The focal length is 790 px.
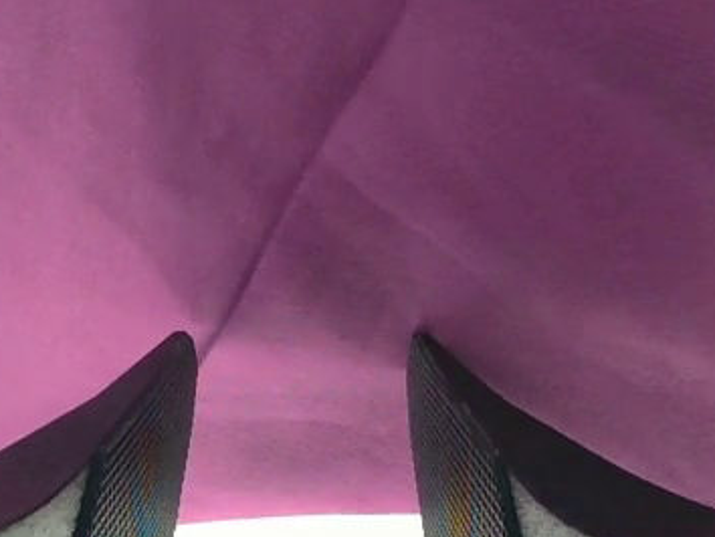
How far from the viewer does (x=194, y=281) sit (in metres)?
0.153

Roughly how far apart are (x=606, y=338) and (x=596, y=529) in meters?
0.079

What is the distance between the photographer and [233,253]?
14.4 centimetres

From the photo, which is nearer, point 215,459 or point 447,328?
point 447,328

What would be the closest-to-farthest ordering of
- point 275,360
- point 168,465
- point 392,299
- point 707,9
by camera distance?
point 707,9 → point 168,465 → point 392,299 → point 275,360

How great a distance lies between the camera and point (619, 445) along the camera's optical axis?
0.518 feet

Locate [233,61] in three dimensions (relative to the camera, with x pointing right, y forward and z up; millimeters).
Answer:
(-18, 112, 30)

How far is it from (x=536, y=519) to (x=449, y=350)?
0.076 m

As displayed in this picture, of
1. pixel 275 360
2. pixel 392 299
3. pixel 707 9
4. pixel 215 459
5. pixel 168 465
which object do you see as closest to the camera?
pixel 707 9

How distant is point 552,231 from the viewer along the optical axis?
0.123 meters

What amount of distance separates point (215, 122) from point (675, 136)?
6.6 cm

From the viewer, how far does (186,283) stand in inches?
6.07

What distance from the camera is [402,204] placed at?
12.6cm

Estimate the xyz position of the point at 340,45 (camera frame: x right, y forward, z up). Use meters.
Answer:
(-0.002, 0.107, 0.030)

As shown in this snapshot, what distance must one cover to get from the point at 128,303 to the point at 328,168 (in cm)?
6.3

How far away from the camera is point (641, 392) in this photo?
0.147 meters

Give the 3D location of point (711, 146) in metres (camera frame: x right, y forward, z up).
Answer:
(0.047, 0.106, 0.016)

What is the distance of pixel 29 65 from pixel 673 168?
0.097 meters

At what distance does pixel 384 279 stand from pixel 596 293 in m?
0.035

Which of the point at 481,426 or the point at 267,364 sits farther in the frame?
the point at 267,364

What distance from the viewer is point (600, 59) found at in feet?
0.328

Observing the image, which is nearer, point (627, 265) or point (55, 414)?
point (627, 265)

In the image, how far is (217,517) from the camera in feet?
0.731
